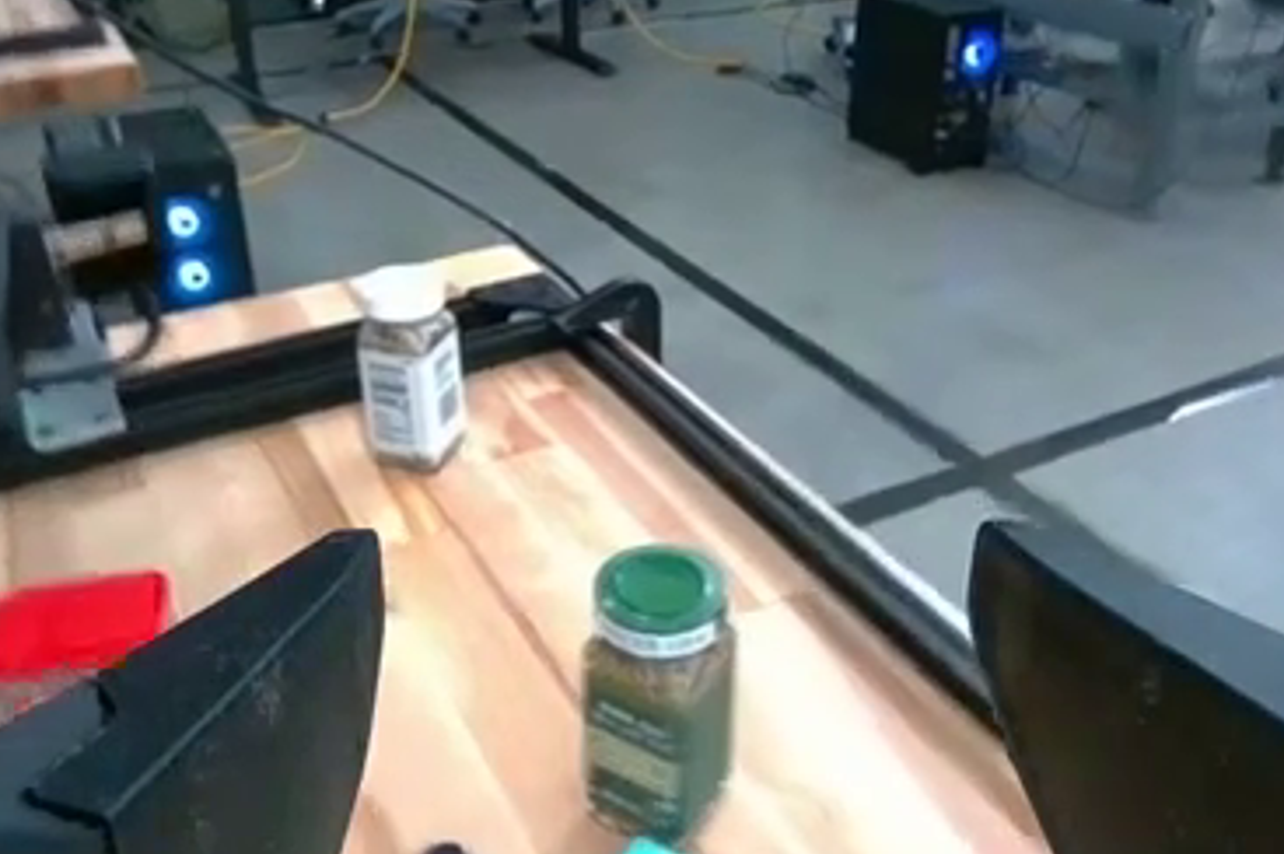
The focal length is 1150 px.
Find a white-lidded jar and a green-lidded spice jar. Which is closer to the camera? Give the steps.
White-lidded jar: pixel (411, 337), depth ≈ 59.7 cm
Green-lidded spice jar: pixel (659, 649), depth ≈ 37.3 cm
Comparison: 37.3 < 59.7
Closer to the camera: green-lidded spice jar
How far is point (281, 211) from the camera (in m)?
3.309
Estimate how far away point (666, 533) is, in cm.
58.7
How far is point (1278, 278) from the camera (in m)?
2.872
